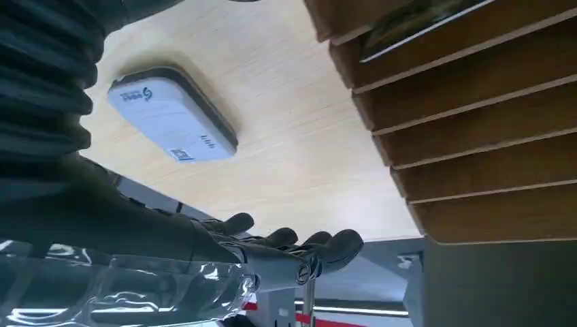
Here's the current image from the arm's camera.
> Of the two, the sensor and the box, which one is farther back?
the sensor
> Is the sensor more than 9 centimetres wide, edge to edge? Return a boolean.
true
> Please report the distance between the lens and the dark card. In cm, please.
10.4 centimetres
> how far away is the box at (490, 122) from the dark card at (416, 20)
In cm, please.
8.7 centimetres
